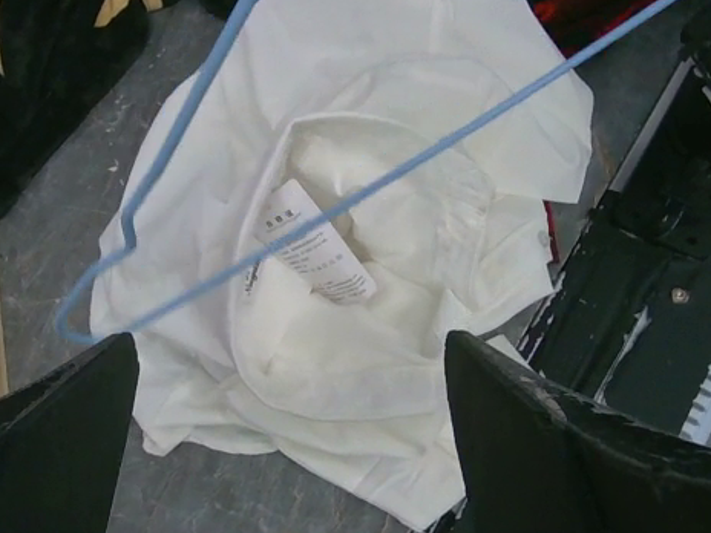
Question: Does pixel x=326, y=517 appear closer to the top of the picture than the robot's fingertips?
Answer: no

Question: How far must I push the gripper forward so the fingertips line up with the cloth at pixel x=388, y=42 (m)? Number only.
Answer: 0.315

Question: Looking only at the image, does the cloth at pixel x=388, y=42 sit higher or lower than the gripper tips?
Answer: higher

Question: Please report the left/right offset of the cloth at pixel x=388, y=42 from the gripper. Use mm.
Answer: 70 to the right

